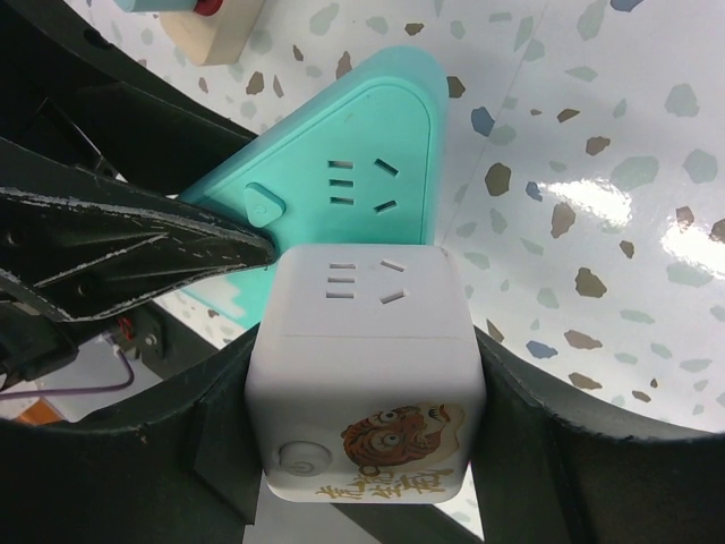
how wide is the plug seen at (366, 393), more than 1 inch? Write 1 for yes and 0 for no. 1
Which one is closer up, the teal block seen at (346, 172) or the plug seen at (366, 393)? Going with the plug.
